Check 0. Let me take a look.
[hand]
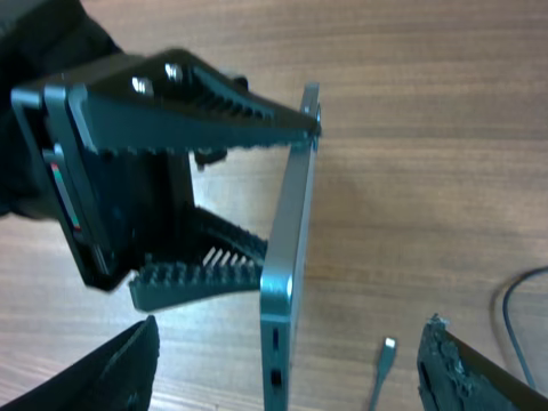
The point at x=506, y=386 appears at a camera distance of 6.1 centimeters.
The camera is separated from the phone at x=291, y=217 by 10.3 centimeters.
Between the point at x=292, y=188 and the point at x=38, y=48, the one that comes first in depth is the point at x=292, y=188.
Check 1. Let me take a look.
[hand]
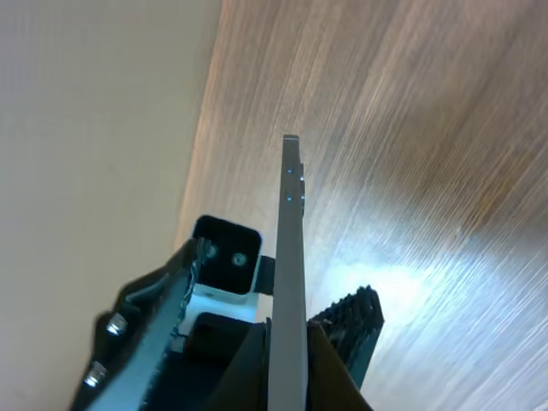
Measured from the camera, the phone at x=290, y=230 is 11.1 centimeters away.
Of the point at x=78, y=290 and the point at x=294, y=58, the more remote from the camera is the point at x=78, y=290.
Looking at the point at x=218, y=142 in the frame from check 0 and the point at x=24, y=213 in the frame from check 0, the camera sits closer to the point at x=218, y=142 in the frame from check 0.
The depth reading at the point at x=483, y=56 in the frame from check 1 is 27.9 centimeters.
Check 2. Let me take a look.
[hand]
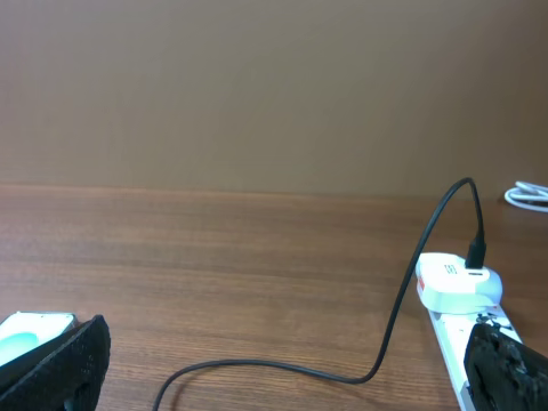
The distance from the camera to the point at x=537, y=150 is 56.4 centimeters.
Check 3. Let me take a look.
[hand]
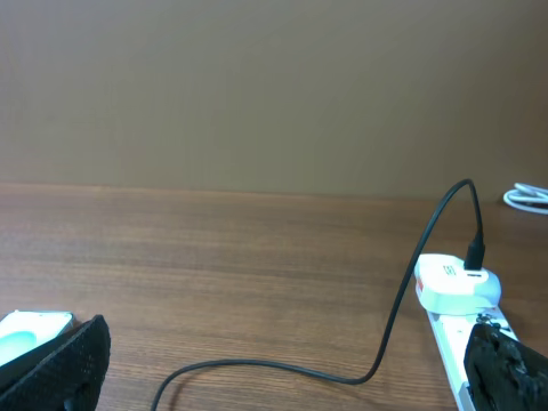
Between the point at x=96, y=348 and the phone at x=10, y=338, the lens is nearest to the point at x=96, y=348.
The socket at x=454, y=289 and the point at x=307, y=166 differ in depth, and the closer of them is the socket at x=454, y=289.
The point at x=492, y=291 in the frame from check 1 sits 30.9 centimeters from the camera.
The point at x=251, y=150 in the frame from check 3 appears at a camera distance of 61.4 centimeters.
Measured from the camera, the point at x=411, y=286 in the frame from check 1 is 36.3 centimeters away.
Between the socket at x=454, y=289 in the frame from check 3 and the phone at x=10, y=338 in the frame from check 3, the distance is 39.9 centimeters.
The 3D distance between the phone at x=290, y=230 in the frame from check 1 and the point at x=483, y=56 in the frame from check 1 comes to 26.1 centimeters.
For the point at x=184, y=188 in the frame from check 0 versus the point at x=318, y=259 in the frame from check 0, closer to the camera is the point at x=184, y=188 in the frame from check 0.
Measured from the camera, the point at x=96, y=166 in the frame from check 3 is 65.9 centimeters away.
